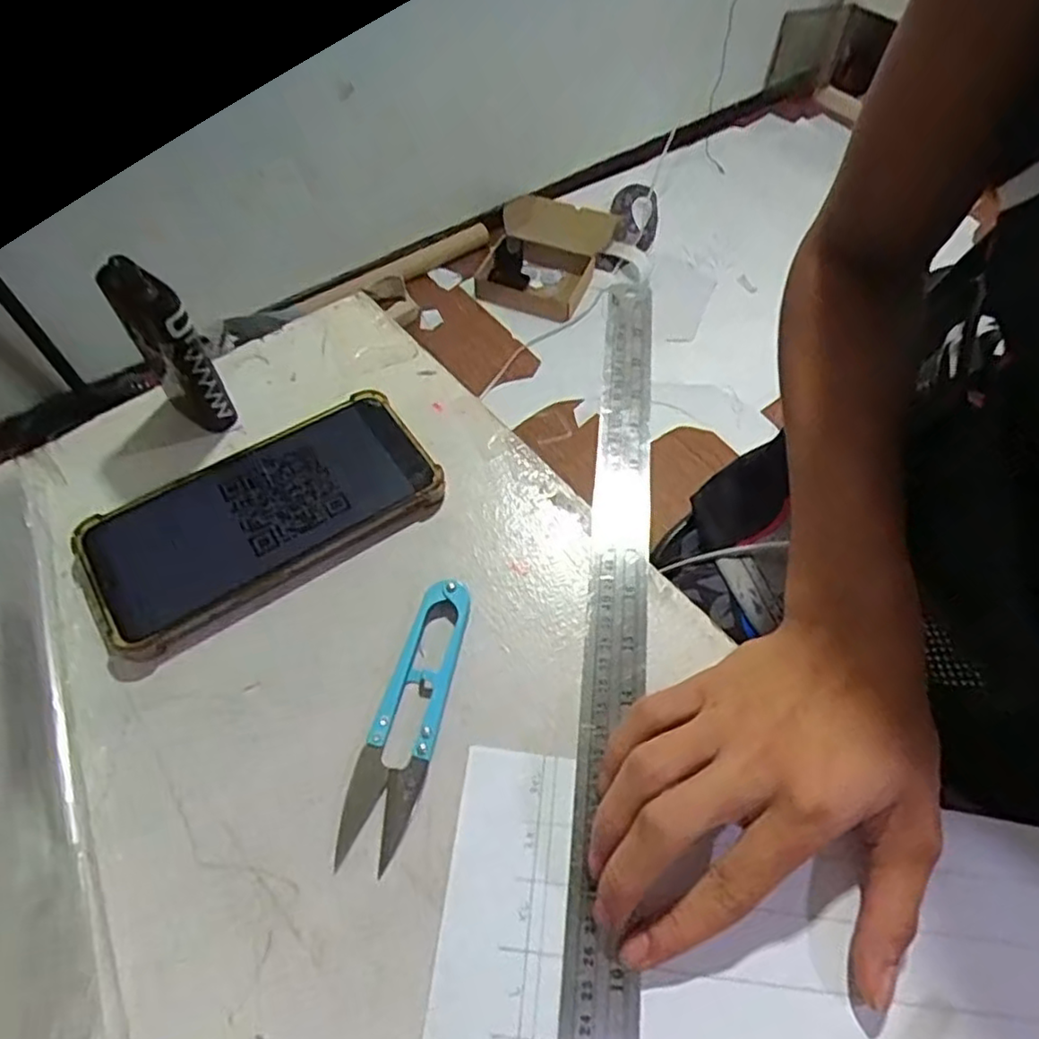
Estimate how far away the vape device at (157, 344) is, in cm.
33.2
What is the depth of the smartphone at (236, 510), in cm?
33.1
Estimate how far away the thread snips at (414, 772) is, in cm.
28.5
